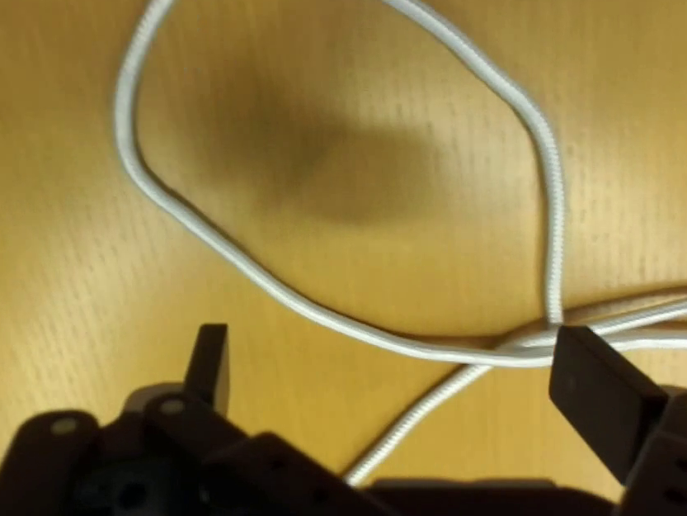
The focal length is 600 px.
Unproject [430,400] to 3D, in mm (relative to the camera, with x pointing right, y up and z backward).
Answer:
(36, -60, -262)

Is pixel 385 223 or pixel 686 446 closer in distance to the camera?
pixel 686 446

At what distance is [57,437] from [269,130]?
0.458ft

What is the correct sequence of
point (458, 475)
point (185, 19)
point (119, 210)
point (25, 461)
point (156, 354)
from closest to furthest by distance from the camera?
point (25, 461)
point (185, 19)
point (119, 210)
point (156, 354)
point (458, 475)

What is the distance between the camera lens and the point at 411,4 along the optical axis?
0.667ft

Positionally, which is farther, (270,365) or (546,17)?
(270,365)

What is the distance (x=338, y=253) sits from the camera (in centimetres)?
23.5

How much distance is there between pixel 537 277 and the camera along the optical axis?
0.253 metres

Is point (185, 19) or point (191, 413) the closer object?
point (191, 413)

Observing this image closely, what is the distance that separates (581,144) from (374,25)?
3.47 inches

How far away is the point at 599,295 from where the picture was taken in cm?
25.7

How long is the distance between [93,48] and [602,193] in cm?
19.1

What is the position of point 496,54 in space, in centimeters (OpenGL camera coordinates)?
(5.2, 7.0, -21.5)

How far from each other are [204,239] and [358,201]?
0.059m

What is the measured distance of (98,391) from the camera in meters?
0.243

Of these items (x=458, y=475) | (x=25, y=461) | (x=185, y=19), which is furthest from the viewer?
(x=458, y=475)

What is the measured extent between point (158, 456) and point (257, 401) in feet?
0.492

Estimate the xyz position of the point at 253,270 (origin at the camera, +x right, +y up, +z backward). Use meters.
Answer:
(-0.035, -0.005, -0.230)

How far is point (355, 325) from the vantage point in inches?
9.63

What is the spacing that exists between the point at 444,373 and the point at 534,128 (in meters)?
0.106

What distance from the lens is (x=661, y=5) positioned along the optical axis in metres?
0.216

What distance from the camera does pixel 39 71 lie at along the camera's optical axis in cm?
19.5

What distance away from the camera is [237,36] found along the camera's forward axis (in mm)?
200
